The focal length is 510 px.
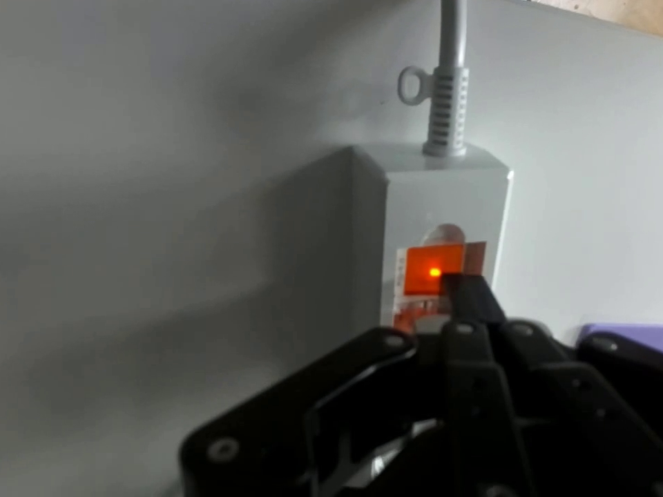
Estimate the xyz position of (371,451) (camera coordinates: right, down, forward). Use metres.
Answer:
(0.009, 0.047, 0.116)

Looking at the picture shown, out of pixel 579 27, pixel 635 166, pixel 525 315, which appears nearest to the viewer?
pixel 579 27

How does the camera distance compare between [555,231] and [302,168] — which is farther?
[555,231]

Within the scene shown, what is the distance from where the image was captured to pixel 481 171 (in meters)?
0.17

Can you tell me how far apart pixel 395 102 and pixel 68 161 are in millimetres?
118

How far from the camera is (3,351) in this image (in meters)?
0.21

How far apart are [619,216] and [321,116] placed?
0.15 m

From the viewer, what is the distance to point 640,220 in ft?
0.78

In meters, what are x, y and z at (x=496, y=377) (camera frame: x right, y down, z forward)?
(0.033, 0.026, 0.098)

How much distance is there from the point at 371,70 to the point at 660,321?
219mm

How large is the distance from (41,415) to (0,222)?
3.44 inches

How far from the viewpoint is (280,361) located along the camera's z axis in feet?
0.77

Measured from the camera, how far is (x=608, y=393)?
9.1 cm

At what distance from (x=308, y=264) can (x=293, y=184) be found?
3.6 centimetres

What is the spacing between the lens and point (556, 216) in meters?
0.23

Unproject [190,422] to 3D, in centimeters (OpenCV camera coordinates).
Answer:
(-6.4, 8.0, 24.0)

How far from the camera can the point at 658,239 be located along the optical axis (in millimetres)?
245

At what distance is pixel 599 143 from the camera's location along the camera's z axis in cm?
21.5

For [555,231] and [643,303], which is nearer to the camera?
[555,231]

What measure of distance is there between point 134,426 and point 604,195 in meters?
0.24

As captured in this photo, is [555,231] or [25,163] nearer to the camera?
[25,163]

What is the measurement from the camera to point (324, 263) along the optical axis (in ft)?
0.71

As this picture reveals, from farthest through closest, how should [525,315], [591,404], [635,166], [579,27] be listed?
[525,315] > [635,166] > [579,27] > [591,404]
